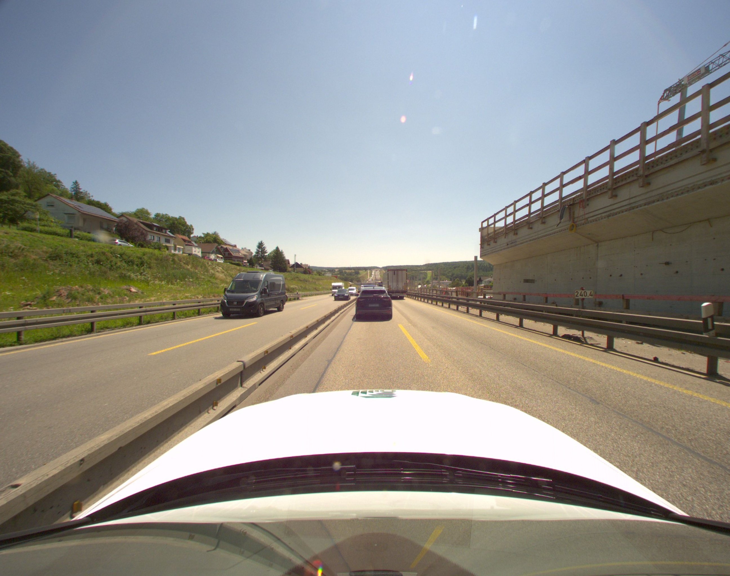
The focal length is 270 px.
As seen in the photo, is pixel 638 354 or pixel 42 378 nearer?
pixel 42 378

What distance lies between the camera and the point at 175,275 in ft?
124

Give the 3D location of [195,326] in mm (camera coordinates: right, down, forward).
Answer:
(-7362, 1647, 11500)

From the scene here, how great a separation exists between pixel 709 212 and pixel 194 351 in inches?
563

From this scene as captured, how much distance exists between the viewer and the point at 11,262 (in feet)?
71.1

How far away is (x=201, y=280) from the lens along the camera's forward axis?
43877 mm

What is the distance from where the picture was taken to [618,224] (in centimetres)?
999

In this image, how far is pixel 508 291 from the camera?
1956 cm

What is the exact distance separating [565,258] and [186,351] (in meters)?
16.3

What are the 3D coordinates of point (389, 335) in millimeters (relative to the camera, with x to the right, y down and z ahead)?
(604, 1542, 8708)

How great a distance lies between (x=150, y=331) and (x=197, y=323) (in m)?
2.37

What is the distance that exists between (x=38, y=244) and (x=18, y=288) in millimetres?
11732

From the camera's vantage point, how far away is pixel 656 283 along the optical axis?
9.31 metres

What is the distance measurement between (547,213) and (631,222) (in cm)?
422

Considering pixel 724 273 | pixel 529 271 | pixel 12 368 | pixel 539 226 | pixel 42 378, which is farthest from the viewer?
pixel 529 271

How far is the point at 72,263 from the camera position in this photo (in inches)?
1059

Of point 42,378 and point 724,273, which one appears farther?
point 724,273

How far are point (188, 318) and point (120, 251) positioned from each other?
1469 inches

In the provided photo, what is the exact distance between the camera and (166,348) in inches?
280

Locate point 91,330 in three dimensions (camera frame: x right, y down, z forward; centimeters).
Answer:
(-1006, 158, 985)

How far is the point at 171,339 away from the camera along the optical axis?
8.56 meters

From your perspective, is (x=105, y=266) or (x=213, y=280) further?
(x=213, y=280)

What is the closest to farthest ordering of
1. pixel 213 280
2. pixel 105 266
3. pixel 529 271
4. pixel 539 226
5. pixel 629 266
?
pixel 629 266
pixel 539 226
pixel 529 271
pixel 105 266
pixel 213 280
